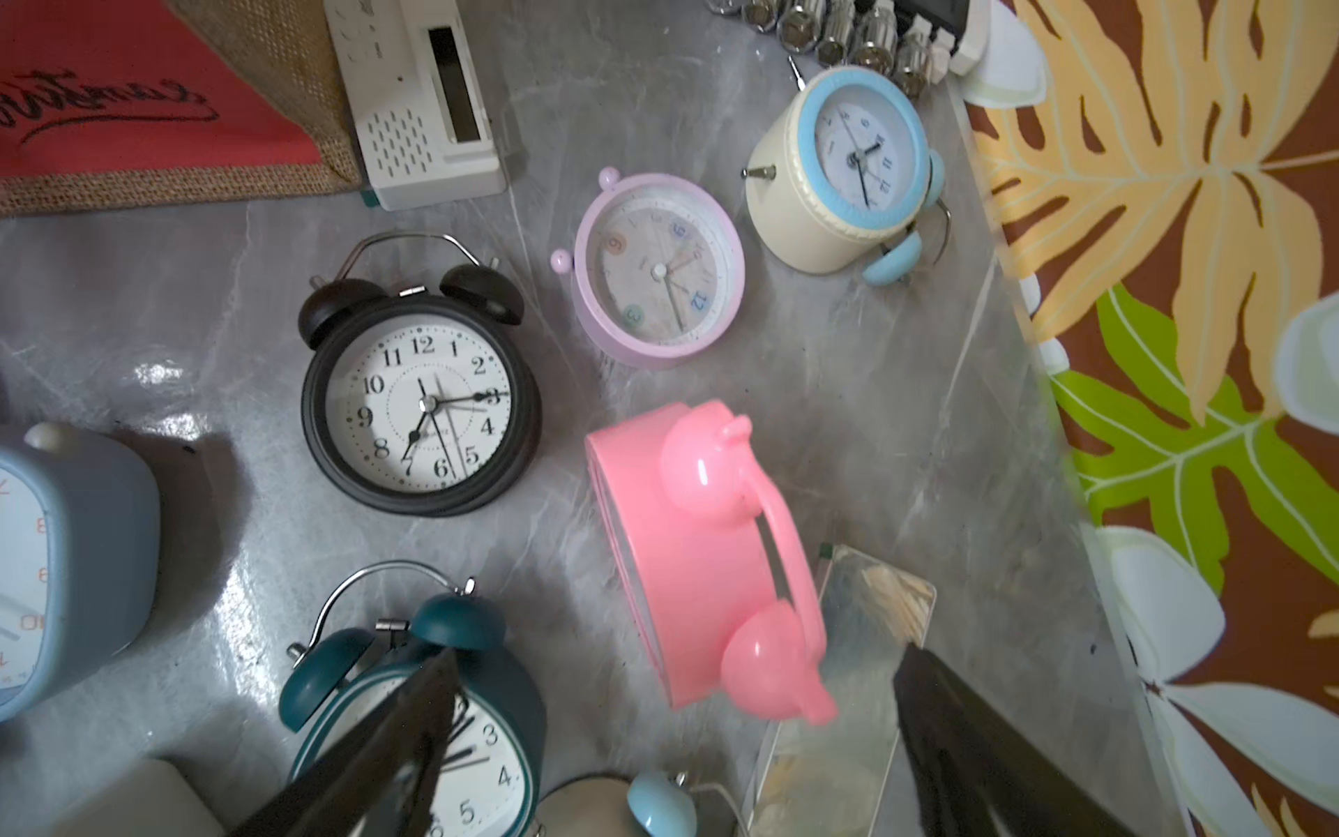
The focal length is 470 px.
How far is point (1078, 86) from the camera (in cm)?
28.3
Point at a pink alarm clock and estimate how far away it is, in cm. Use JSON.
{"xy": [657, 259], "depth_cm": 23.4}
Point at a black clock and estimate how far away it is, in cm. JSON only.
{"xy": [420, 393], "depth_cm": 19.2}
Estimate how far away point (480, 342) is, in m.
0.19
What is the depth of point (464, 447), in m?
0.19
